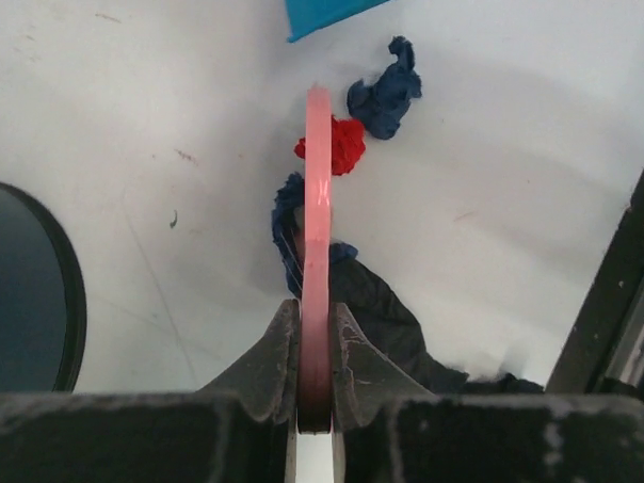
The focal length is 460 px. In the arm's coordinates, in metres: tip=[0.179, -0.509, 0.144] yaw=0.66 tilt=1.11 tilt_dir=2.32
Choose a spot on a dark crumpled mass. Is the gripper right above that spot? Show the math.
Dark crumpled mass: at (388, 320)
Going straight down, the gripper lands at: (361, 333)
Error right in the image ~ 0.017 m
Error up in the image ~ 0.007 m
Image right, in the arm's axes = (cos(yaw), sin(yaw)) = (cos(0.66), sin(0.66)) = (0.790, 0.613)
Image up, in the arm's axes = (-sin(yaw), cos(yaw)) = (-0.613, 0.790)
Move = error right * image right + error up * image up = 0.017 * (0.790, 0.613) + 0.007 * (-0.613, 0.790) = (0.009, 0.016) m
New position = tip + move = (0.179, -0.509) + (0.009, 0.016) = (0.188, -0.493) m
Length of the move = sqrt(0.009**2 + 0.016**2) = 0.018 m
Lined up (within 0.02 m)? 0.018 < 0.02, so yes
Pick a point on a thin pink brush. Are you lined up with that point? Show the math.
Thin pink brush: at (318, 203)
Going straight down, the gripper lands at: (361, 333)
Error right in the image ~ 0.006 m (measured parallel to the ground, though from here the point appears left of the landing spot)
Error up in the image ~ 0.026 m
Image right, in the arm's axes = (cos(yaw), sin(yaw)) = (cos(0.66), sin(0.66)) = (0.790, 0.613)
Image up, in the arm's axes = (-sin(yaw), cos(yaw)) = (-0.613, 0.790)
Move = error right * image right + error up * image up = 0.006 * (0.790, 0.613) + 0.026 * (-0.613, 0.790) = (-0.011, 0.024) m
New position = tip + move = (0.179, -0.509) + (-0.011, 0.024) = (0.168, -0.485) m
Length of the move = sqrt((-0.011)**2 + 0.024**2) = 0.026 m
Lined up (within 0.02 m)? 0.026 >= 0.02, so no
